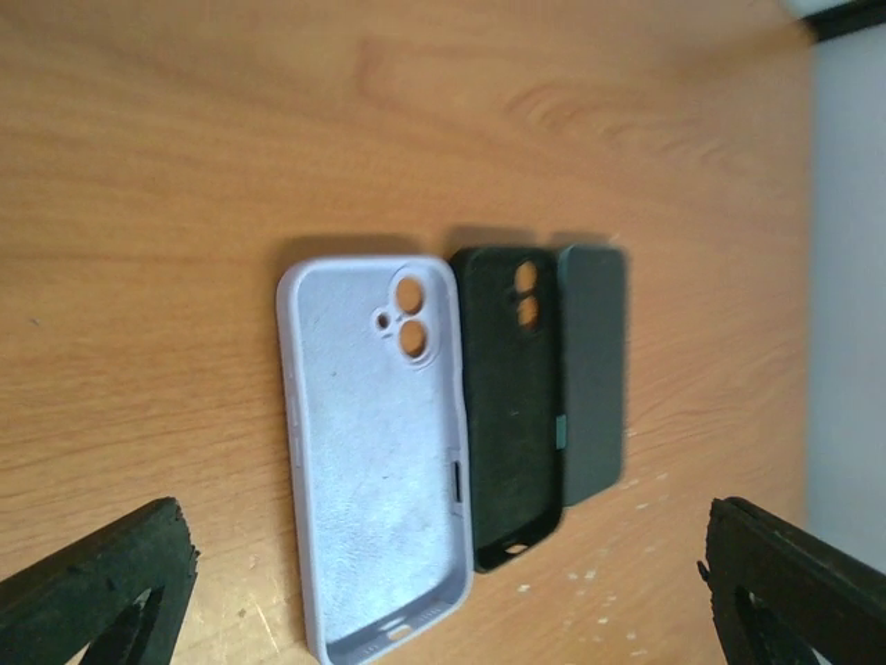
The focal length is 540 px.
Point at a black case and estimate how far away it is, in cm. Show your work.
Pixel: (512, 360)
Edges: (503, 247), (526, 548)
Apparent span = sqrt((526 - 503)^2 + (548 - 247)^2) = 302 px
Real span: about 15.3 cm
Distance from the camera = focal length * real span / apparent span = 540 * 15.3 / 302 = 27.4 cm
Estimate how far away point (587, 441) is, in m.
0.311
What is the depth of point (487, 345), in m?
0.252
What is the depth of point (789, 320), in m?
0.623
